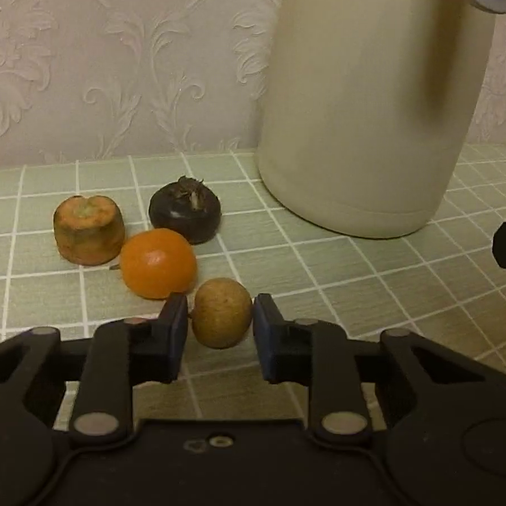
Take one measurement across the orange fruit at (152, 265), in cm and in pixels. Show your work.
Physical size ≈ 3.3 cm
Edge pixels: (122, 276), (194, 252)
Apparent size = √((194 - 122)² + (276 - 252)²) = 76 px
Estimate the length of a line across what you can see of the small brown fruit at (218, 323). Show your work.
Physical size ≈ 2.6 cm
Edge pixels: (212, 348), (230, 278)
Apparent size = √((230 - 212)² + (348 - 278)²) = 72 px
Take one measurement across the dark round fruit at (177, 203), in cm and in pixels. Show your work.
Physical size ≈ 3.8 cm
Edge pixels: (154, 193), (220, 223)
Apparent size = √((220 - 154)² + (223 - 193)²) = 72 px
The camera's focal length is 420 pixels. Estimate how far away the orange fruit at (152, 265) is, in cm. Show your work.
Depth = focal length · physical size / apparent size = 420 · 3.3 / 76 = 18.2 cm
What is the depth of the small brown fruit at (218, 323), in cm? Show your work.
Depth = focal length · physical size / apparent size = 420 · 2.6 / 72 = 15.2 cm
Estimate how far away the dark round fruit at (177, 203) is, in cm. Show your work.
Depth = focal length · physical size / apparent size = 420 · 3.8 / 72 = 22.2 cm
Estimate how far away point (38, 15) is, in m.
0.236
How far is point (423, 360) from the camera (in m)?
0.084
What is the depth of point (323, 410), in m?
0.065
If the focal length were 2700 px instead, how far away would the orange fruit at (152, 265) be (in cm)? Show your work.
Depth = focal length · physical size / apparent size = 2700 · 3.3 / 76 = 117.2 cm
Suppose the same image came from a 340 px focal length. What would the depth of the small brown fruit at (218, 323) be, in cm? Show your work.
Depth = focal length · physical size / apparent size = 340 · 2.6 / 72 = 12.3 cm
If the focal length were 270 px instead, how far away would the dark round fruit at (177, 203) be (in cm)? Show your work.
Depth = focal length · physical size / apparent size = 270 · 3.8 / 72 = 14.2 cm
